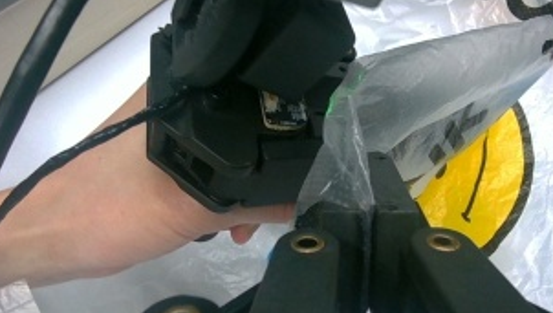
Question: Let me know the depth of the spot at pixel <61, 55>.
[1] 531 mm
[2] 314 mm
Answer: [2]

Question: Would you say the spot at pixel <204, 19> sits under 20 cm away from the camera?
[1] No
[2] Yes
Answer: [2]

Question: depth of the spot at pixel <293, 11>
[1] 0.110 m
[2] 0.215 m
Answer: [1]

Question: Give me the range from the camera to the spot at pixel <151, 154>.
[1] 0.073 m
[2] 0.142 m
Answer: [2]

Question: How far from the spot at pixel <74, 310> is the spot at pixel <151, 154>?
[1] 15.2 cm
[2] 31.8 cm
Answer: [1]

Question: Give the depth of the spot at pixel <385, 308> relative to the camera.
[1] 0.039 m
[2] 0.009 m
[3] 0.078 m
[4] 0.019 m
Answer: [3]

